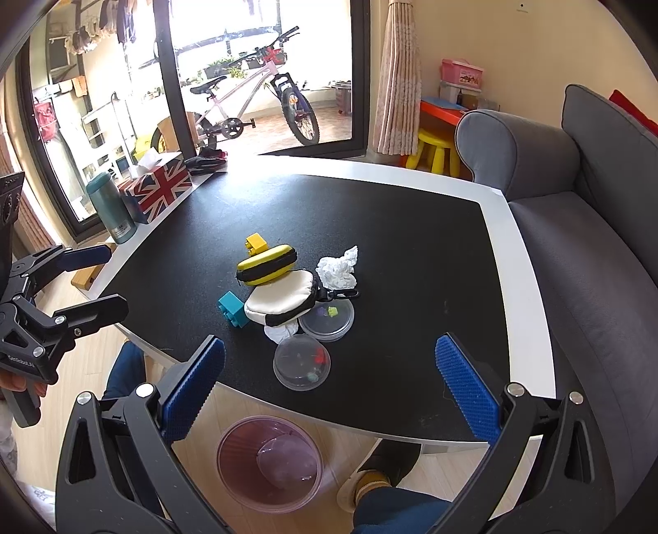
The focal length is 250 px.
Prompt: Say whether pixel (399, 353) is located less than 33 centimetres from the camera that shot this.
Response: Yes.

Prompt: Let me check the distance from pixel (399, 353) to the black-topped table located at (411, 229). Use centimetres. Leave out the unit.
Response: 21.6

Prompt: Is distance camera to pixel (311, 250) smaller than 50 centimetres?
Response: Yes.

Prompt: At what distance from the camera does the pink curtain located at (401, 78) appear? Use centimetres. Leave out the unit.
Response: 99.7

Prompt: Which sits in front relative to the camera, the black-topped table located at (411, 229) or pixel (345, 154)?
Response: black-topped table located at (411, 229)

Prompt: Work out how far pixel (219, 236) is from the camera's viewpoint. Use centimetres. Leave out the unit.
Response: 40.9

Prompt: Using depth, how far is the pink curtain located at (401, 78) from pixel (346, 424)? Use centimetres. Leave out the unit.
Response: 141.6

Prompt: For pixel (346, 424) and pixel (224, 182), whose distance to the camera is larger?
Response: pixel (224, 182)

